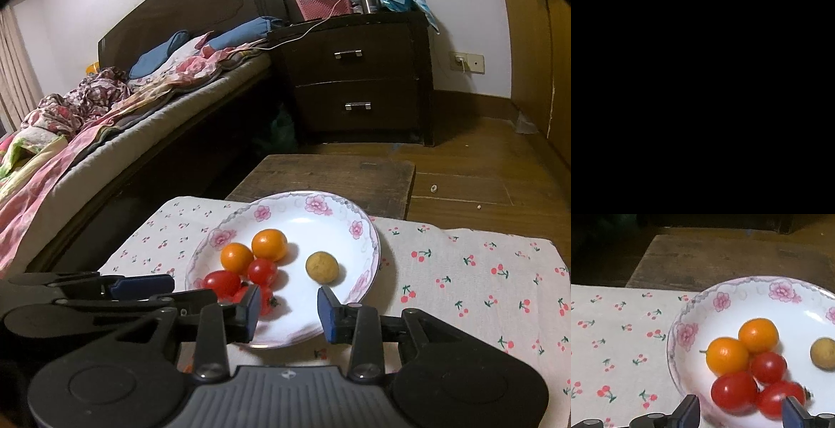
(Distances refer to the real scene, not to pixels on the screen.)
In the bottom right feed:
straight-line distance pixel x=810, y=262 to pixel x=719, y=405 - 290 mm.
the small tan fruit at pixel x=826, y=353 distance to camera - 228 mm.
pixel x=810, y=262 depth from viewpoint - 406 mm.
depth to pixel x=681, y=215 - 990 mm.
